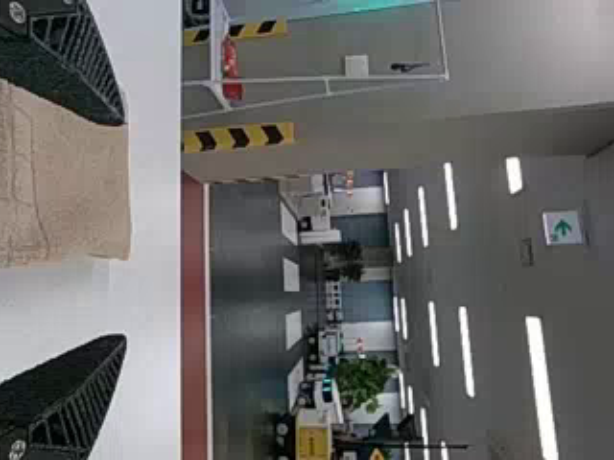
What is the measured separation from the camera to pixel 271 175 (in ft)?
9.642

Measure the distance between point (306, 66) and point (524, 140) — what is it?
54.17 inches

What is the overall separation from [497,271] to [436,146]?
2.765m

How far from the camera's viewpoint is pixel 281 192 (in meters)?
7.033

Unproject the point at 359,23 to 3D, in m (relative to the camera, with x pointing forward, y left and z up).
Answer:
(2.298, -0.290, 1.140)

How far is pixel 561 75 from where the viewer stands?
6.965 feet

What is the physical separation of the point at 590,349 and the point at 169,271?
3.354 metres

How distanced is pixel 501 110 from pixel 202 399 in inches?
105.07

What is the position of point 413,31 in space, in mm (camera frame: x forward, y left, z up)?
(2256, -573, 1073)

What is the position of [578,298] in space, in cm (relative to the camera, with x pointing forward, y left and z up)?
(310.0, -197.8, -49.7)

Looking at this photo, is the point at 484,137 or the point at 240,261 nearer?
the point at 484,137

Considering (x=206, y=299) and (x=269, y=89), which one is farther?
(x=206, y=299)

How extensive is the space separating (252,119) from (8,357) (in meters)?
2.100

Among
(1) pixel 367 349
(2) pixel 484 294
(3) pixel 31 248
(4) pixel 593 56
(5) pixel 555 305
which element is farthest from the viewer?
(1) pixel 367 349

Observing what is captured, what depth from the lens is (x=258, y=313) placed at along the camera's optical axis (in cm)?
487.4

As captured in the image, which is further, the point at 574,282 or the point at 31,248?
the point at 574,282

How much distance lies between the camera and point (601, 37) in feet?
6.999

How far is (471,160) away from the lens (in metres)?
2.831

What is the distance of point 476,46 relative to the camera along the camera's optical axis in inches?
86.50

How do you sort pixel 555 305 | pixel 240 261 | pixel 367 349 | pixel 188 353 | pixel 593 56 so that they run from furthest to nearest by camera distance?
pixel 367 349, pixel 240 261, pixel 555 305, pixel 188 353, pixel 593 56

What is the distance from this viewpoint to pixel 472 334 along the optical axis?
589.6 centimetres

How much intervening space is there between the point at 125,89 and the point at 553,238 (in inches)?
121.64

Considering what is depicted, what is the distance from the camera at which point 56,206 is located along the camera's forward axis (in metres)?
0.305
